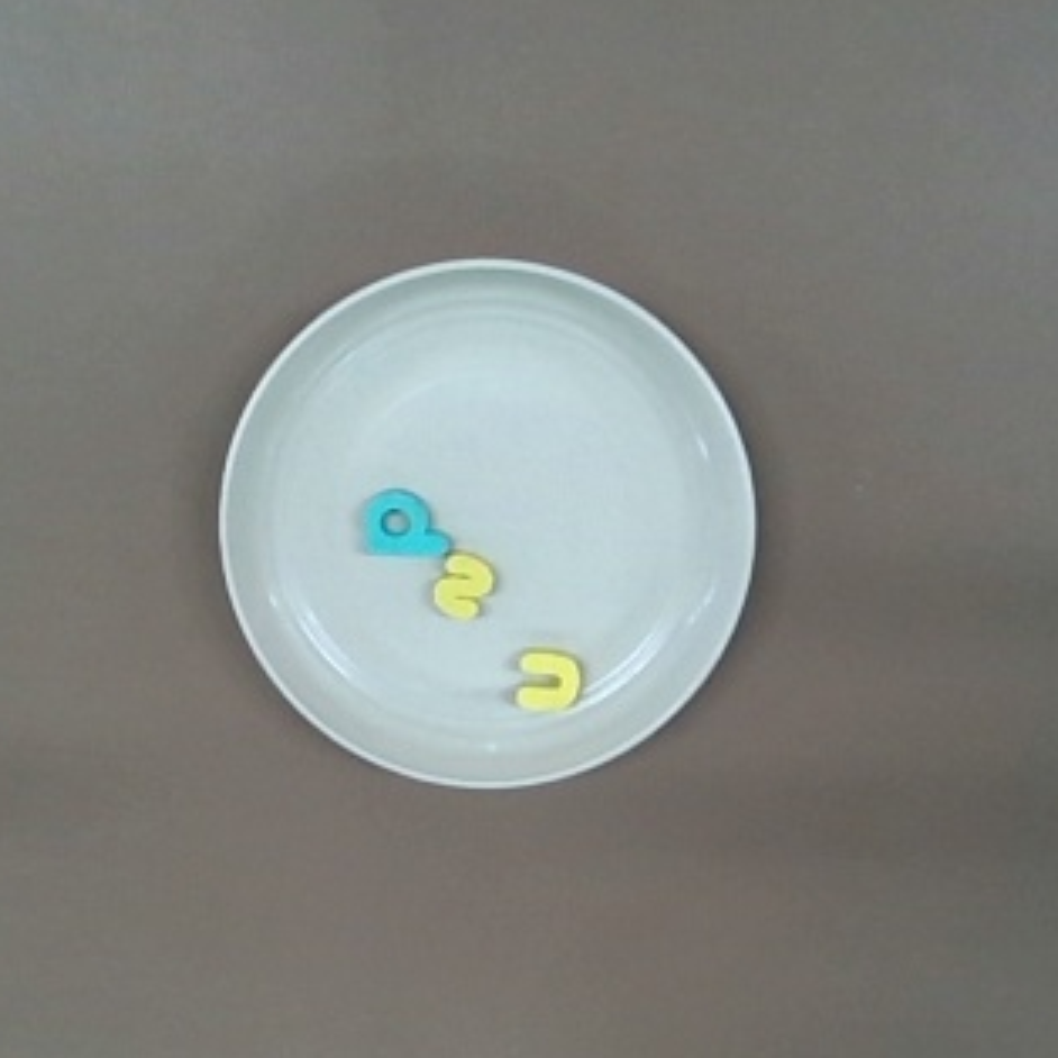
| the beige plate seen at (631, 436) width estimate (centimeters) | 19.9 |
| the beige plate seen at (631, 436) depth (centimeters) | 48.7 |
